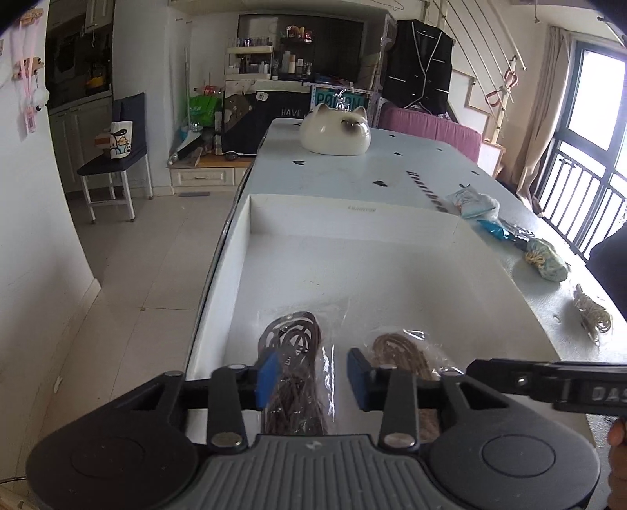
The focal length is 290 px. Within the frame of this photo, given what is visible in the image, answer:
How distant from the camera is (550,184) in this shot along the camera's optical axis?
6.656 ft

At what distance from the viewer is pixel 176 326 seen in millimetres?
1122

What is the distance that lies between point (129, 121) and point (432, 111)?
193.4cm

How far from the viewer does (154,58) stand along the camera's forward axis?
127.0 centimetres

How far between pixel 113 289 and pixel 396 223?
55.45 inches

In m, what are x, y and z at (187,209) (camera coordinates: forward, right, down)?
(1.813, -0.848, -0.510)

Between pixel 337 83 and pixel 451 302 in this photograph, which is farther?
pixel 337 83

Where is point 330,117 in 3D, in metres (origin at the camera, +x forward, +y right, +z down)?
(0.576, 0.041, -0.375)

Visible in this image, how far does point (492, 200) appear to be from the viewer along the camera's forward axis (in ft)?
1.518

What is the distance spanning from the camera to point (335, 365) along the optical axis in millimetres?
197

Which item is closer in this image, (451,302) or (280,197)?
(451,302)

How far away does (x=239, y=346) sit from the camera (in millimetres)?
219

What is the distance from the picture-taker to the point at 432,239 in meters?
0.353

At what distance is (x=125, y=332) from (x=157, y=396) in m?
1.244

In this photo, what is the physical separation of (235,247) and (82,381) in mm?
1119

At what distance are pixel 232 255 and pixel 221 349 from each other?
84 mm

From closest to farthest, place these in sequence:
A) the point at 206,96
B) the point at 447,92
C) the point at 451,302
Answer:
the point at 451,302, the point at 447,92, the point at 206,96

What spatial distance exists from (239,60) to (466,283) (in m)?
2.059

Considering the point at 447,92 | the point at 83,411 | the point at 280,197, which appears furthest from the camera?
the point at 447,92

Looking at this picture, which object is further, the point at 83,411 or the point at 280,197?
the point at 83,411

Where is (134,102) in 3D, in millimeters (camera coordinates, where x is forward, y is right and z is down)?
(1302, -1102, -1132)

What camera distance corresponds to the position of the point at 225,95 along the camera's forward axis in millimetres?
1629

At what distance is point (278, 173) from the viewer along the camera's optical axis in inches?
19.83
